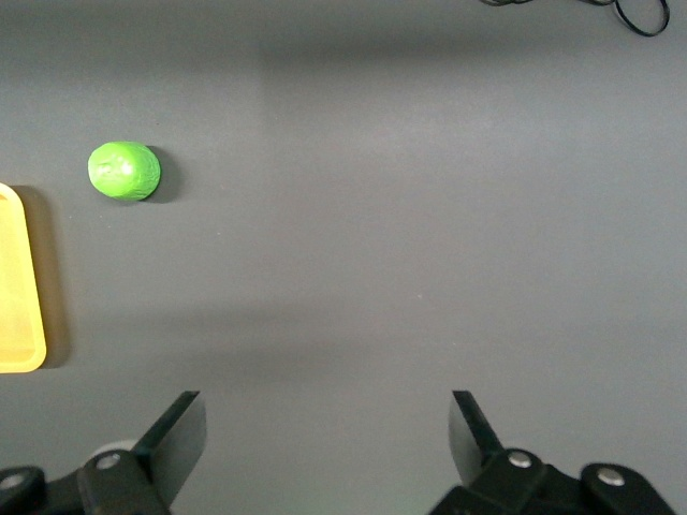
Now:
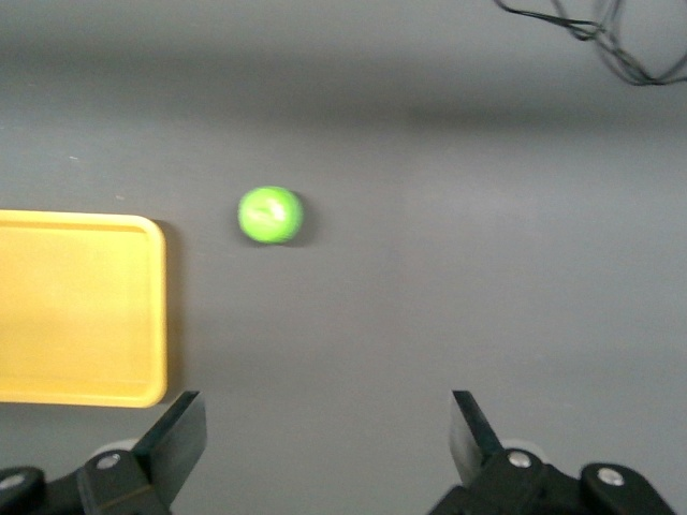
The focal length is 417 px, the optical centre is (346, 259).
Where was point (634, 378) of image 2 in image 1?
[519, 314]
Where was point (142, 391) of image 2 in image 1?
[27, 356]
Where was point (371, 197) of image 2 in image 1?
[232, 147]
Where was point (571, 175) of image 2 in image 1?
[436, 109]
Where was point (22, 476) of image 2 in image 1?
on the gripper
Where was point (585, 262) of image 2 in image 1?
[458, 199]
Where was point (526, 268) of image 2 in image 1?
[398, 209]
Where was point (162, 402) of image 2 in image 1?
[52, 366]
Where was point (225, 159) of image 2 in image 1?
[81, 117]
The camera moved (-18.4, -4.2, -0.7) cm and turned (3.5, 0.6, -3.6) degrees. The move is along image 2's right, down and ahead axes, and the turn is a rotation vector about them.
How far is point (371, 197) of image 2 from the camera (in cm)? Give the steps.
Match in image 1: (232, 147)
Lens distortion: small
With the camera's turn undone = (232, 147) rotated by (-3.5, -0.6, 3.6) degrees = (235, 167)
Shift in x = 235 − 371 = -136 px
Pixels from centre = 235 − 346 = -111 px
Depth = (focal length × move right − pixels from centre × move ahead) / shift = (417 × (-18.4) − (-111) × (-0.7)) / (-136) = (-7672.8 − 77.7) / (-136) = -7750.5 / (-136) = 57.0 cm
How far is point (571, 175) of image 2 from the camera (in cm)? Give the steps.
Match in image 1: (436, 109)
Lens distortion: small
With the camera's turn undone = (436, 109) rotated by (-3.5, -0.6, 3.6) degrees = (438, 143)
Shift in x = 438 − 571 = -133 px
Pixels from centre = 438 − 346 = 92 px
Depth = (focal length × move right − pixels from centre × move ahead) / shift = (417 × (-18.4) − 92 × (-0.7)) / (-133) = (-7672.8 − (-64.4)) / (-133) = -7608.4 / (-133) = 57.2 cm
